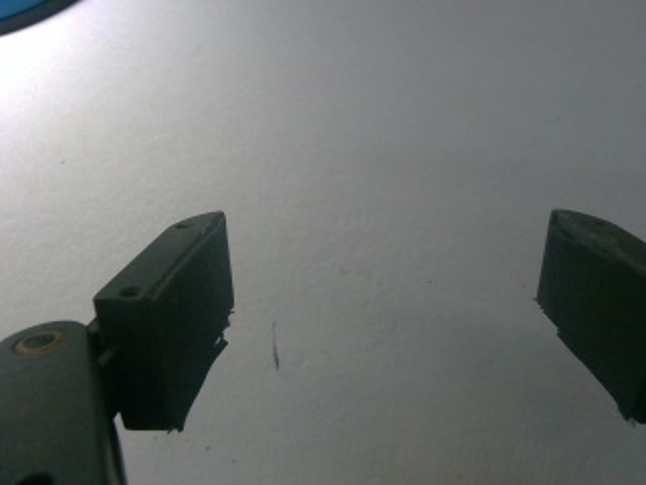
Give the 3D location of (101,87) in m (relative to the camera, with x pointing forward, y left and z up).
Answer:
(0.222, 0.108, 0.076)

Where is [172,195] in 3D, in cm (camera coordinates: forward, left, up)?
(18.3, 6.1, 1.9)

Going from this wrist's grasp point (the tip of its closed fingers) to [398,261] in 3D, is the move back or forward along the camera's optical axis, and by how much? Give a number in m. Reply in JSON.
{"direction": "forward", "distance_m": 0.040}

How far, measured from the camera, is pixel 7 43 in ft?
0.831

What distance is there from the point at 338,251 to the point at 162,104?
0.118 metres

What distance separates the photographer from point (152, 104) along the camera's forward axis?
21.2cm

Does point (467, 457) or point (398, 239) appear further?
point (398, 239)

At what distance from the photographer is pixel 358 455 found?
124 mm

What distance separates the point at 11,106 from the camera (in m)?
0.227

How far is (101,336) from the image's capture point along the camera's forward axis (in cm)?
7.3

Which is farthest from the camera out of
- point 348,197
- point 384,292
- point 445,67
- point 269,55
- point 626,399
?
point 269,55

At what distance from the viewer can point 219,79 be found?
21.2cm

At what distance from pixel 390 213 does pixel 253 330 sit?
64 millimetres

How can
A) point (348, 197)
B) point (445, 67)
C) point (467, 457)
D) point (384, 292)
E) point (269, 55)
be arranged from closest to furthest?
point (467, 457)
point (384, 292)
point (348, 197)
point (445, 67)
point (269, 55)

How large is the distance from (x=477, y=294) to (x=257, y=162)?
0.102 metres

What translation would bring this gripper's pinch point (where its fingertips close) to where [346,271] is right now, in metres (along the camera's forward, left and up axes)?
(0.041, 0.009, -0.004)

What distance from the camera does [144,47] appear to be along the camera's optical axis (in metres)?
0.232

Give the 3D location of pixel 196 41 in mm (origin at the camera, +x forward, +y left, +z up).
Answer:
(228, 64, 102)

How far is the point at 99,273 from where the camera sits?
6.71 inches

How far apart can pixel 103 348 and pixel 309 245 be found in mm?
94

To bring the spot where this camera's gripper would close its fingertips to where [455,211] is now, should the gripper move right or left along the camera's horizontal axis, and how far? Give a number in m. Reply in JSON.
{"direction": "right", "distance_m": 0.031}

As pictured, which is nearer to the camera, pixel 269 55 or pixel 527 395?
pixel 527 395

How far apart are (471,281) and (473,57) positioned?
0.111 m

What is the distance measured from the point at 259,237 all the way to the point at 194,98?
8.7 cm

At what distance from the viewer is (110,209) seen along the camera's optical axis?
185 mm

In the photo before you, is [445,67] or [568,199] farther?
[445,67]

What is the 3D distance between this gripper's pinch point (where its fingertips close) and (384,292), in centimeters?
3.7
